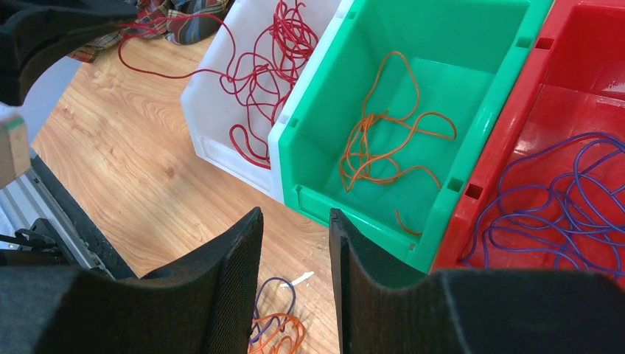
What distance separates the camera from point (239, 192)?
325 mm

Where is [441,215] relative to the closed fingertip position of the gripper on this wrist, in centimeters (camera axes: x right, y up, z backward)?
(7.6, -0.2, -1.9)

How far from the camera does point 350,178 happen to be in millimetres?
274

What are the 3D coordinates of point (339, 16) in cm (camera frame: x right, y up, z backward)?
(2.2, 11.7, -23.3)

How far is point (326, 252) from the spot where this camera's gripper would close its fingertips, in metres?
0.129

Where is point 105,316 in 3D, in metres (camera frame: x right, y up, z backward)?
(-0.026, -0.018, -0.039)

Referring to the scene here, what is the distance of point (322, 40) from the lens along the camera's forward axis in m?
0.234

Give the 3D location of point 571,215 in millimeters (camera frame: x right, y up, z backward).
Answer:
(169, -26, -202)

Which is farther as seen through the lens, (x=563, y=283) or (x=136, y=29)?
(x=136, y=29)

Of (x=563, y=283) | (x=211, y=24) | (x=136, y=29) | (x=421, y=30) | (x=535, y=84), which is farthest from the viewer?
(x=136, y=29)

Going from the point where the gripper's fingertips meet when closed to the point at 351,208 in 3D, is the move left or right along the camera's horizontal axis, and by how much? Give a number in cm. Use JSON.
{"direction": "right", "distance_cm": 3.5}

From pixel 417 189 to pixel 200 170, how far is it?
23.5 cm

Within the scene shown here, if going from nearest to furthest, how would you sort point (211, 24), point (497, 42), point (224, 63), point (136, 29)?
point (497, 42) → point (224, 63) → point (211, 24) → point (136, 29)

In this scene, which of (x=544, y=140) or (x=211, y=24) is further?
(x=211, y=24)

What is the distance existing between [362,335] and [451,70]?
0.258 meters

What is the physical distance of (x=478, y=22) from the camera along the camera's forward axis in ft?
0.678

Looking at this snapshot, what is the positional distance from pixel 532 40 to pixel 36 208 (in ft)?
2.093

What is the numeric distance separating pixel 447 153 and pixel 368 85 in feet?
0.292

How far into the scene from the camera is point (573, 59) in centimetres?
19.8

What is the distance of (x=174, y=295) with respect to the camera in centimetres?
5.2

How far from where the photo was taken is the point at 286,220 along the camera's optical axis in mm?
293

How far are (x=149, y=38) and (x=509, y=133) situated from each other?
504 millimetres

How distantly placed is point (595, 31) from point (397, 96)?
0.432ft

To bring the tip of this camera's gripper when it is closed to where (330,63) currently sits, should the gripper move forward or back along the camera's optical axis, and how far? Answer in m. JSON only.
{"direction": "forward", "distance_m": 0.075}

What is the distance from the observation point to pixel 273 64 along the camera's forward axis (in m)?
0.341

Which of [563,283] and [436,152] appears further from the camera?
[436,152]

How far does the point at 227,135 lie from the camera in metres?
0.332
